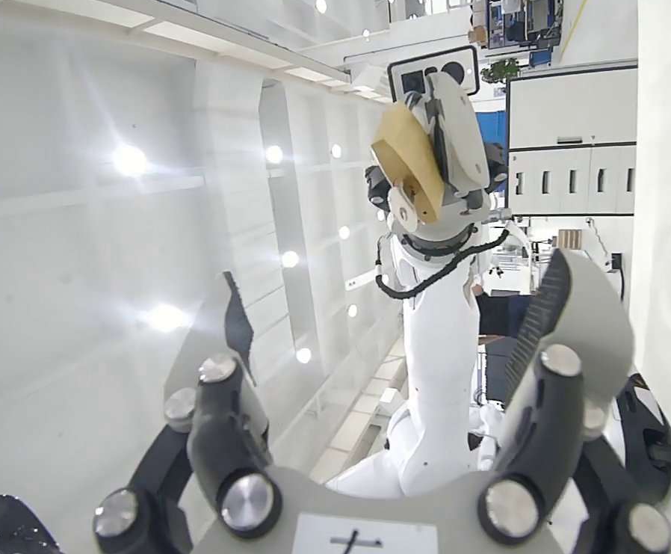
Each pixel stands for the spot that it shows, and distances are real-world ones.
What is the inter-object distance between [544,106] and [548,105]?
2.0 cm

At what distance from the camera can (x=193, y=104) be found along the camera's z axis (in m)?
3.338

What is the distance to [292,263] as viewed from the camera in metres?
4.922

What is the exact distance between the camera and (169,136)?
3.234 meters

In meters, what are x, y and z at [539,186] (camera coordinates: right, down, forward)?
(1.146, -0.506, 1.862)

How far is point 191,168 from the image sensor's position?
344.2 cm

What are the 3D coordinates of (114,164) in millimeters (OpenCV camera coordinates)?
(-1758, -903, 2893)

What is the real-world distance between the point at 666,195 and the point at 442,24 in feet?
17.512

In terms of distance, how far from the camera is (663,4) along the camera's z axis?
0.279m

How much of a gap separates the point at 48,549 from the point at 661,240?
2.862 ft

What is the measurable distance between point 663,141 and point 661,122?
21 millimetres

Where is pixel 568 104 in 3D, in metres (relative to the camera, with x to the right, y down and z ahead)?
(1.236, -0.916, 1.717)

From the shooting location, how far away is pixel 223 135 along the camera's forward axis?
3628mm

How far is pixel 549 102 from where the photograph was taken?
1754mm

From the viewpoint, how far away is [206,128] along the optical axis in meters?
3.459

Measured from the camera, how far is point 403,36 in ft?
15.150
